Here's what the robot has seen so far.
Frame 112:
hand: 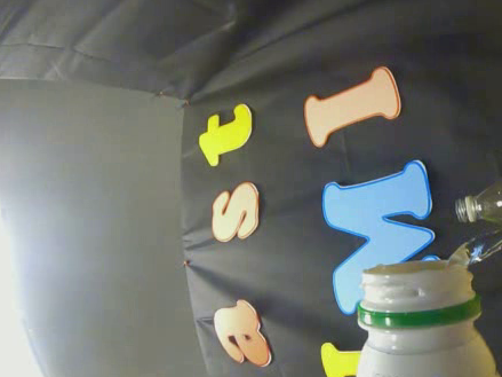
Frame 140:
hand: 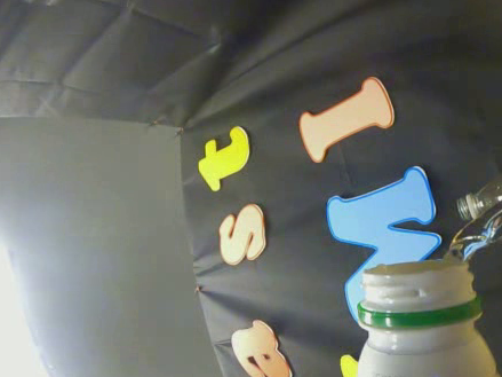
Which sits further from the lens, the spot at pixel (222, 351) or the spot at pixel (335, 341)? the spot at pixel (222, 351)
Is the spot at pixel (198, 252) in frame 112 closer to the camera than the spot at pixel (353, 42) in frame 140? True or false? false
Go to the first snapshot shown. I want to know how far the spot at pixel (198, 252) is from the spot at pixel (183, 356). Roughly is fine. 51 centimetres
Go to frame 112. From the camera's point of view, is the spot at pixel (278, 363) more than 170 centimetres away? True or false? false
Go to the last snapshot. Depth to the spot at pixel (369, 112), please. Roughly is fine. 91 centimetres
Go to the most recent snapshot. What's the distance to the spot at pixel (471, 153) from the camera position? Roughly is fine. 69 centimetres
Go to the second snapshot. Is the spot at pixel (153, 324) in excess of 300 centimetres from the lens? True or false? false
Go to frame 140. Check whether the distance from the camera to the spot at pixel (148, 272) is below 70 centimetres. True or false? false
